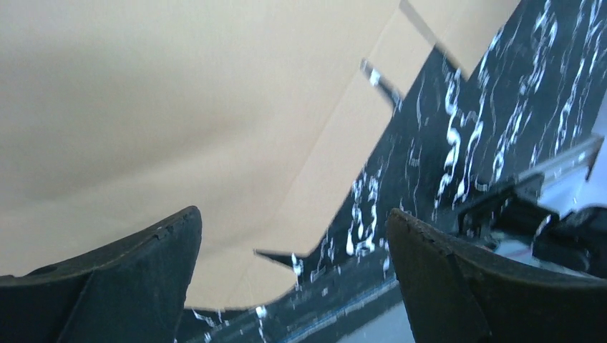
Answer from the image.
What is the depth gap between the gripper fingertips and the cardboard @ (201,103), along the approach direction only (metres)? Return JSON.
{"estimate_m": 0.082}
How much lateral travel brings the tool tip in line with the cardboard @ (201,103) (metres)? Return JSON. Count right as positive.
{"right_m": -0.060}
